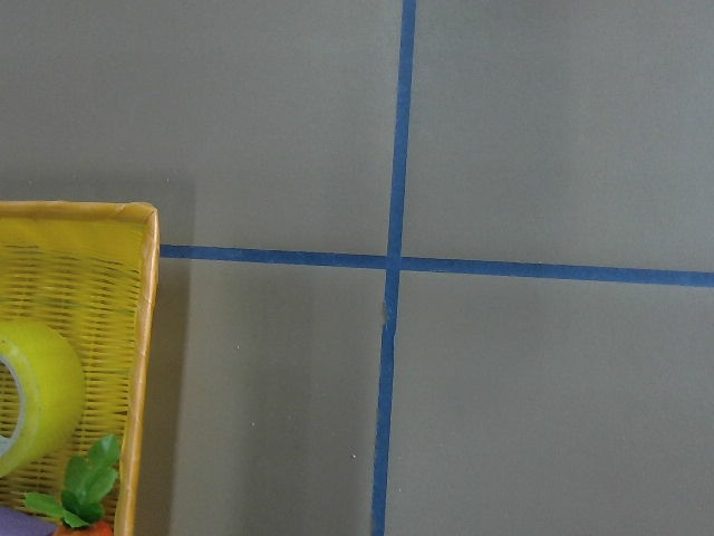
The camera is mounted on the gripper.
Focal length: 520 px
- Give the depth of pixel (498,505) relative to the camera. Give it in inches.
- 14.2 inches
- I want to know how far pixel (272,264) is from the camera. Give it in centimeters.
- 39.1 centimeters
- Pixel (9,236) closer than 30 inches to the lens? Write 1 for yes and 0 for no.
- 1
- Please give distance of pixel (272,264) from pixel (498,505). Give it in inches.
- 9.3 inches
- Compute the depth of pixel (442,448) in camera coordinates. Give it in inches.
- 14.5 inches
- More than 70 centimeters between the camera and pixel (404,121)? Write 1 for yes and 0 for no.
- 0
